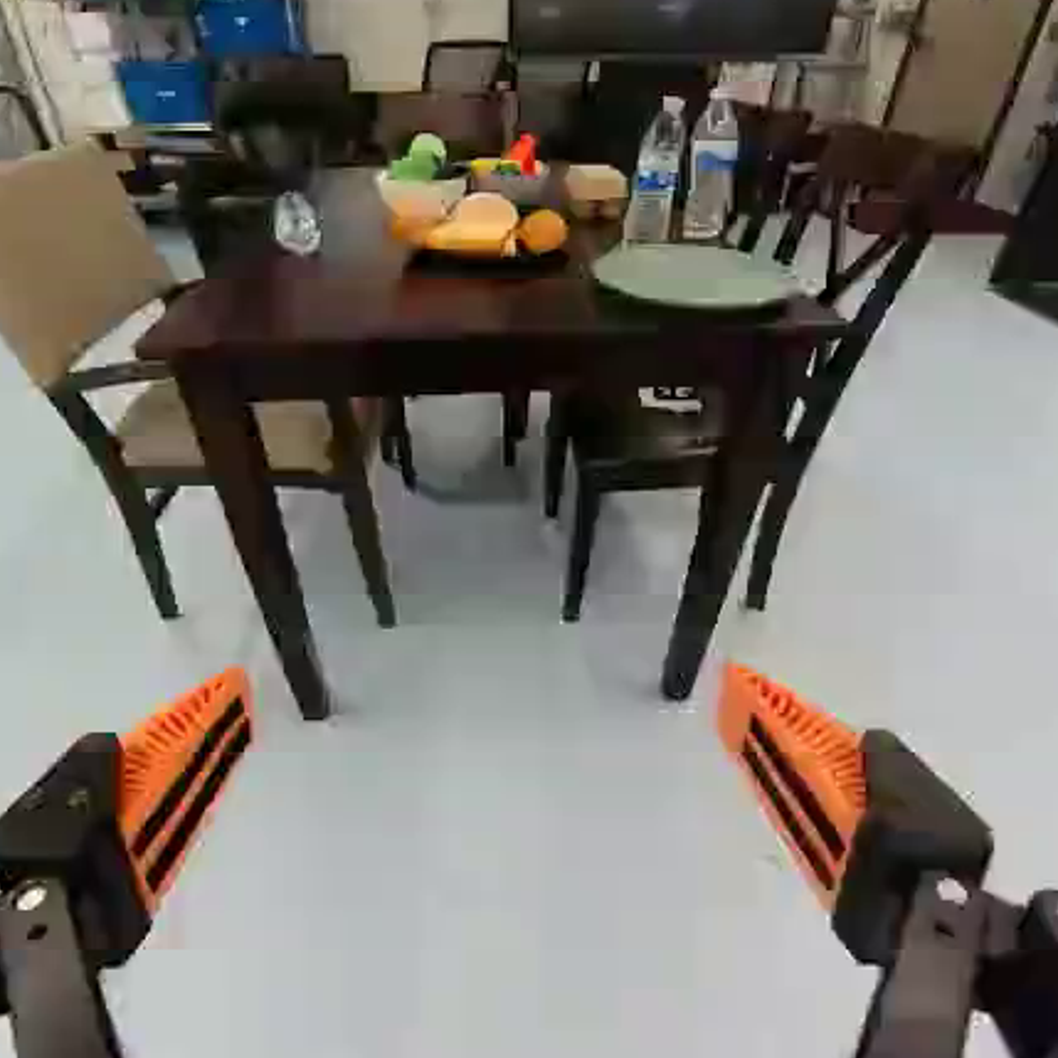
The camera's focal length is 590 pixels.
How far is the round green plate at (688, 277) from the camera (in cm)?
74.0
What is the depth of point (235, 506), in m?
0.716
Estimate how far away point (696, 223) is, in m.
0.897
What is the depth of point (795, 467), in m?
1.048
